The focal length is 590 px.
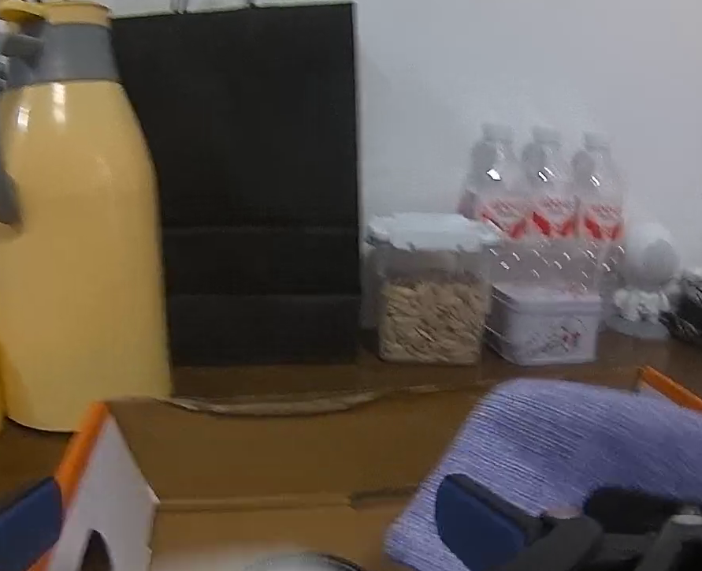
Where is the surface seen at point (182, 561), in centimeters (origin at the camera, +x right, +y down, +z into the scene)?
(-8.0, 13.7, 26.0)

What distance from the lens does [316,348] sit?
542 millimetres

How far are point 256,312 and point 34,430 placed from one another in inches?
8.81

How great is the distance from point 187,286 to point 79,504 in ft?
1.081

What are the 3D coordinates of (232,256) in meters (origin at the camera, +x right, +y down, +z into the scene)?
(-0.105, -0.026, 0.522)

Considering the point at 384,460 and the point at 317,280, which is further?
the point at 317,280

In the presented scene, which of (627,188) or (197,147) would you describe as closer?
(197,147)

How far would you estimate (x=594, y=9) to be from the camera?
2.056 ft

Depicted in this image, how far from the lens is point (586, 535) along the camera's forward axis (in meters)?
0.089

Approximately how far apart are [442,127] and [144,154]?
0.346 m

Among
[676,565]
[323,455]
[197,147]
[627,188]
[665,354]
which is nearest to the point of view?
[676,565]

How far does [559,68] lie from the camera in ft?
2.093

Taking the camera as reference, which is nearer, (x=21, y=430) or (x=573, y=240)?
(x=21, y=430)

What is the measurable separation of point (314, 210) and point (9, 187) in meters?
0.268

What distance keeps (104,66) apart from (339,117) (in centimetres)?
20.5

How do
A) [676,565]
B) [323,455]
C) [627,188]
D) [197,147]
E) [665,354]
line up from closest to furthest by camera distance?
[676,565]
[323,455]
[197,147]
[665,354]
[627,188]

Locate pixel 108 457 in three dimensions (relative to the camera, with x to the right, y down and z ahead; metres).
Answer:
(-0.115, 0.082, 0.256)

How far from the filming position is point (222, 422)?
0.971 feet

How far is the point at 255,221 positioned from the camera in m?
0.520

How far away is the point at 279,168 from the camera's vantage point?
1.677 ft

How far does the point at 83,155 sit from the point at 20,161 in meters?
0.043

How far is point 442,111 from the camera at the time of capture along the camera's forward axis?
63.2cm

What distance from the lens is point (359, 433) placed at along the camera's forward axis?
31.4 cm
